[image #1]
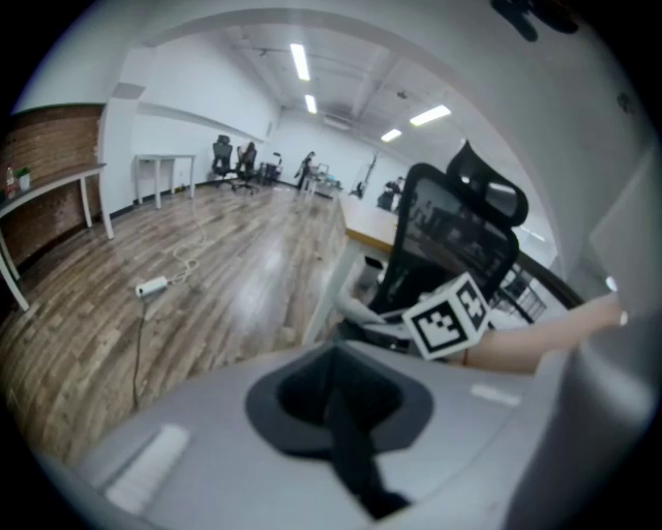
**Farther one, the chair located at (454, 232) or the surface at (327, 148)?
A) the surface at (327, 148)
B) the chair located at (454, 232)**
A

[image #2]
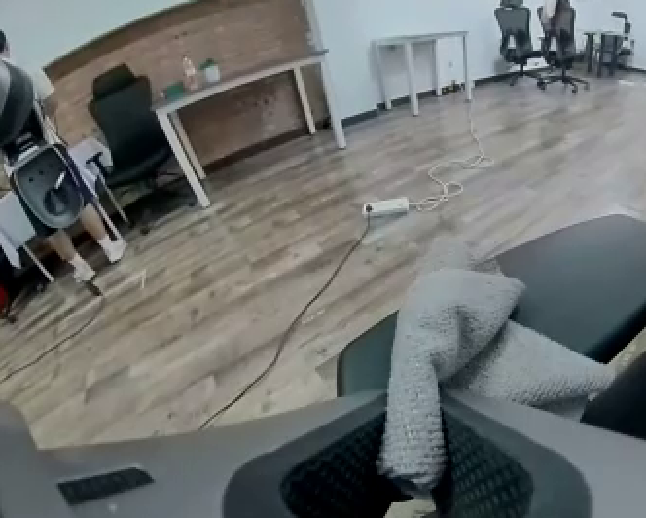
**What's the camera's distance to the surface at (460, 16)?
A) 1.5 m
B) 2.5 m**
B

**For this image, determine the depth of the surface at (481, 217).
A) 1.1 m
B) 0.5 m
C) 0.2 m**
A

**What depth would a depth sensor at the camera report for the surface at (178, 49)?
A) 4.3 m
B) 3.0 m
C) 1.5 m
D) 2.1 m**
D

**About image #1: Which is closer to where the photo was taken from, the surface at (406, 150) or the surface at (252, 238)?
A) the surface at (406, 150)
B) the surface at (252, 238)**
B

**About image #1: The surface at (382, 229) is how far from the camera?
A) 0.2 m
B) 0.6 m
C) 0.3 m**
B

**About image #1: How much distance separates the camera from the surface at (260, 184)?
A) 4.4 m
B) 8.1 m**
A

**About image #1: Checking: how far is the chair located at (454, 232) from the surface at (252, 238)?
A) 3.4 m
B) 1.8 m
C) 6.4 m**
B

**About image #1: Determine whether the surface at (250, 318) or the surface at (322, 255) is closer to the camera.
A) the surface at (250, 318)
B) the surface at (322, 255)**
A

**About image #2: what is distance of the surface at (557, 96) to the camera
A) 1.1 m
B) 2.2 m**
B

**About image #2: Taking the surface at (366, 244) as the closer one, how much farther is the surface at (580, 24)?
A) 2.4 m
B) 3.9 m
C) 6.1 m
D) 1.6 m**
D

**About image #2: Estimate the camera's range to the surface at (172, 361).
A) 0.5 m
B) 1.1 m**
B

